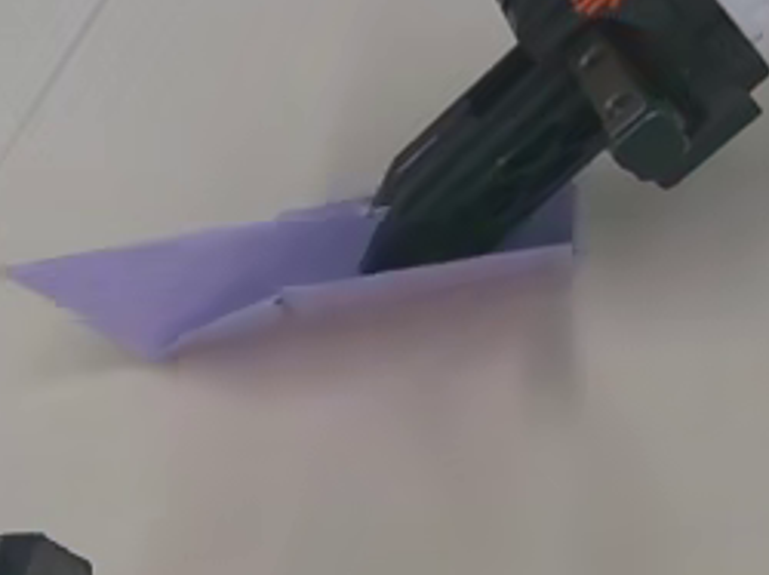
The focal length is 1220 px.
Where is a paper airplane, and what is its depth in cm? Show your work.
Location: (287, 281)
Endpoints: (289, 213), (309, 312)
Apparent size = √((309 − 289)² + (312 − 213)²) = 101 px
True size ≈ 2.6 cm
Depth = focal length × true size ÷ apparent size = 1220 × 2.6 ÷ 101 = 31.4 cm
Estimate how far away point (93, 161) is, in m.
0.380
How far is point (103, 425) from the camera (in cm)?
30.0
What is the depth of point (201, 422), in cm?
29.5
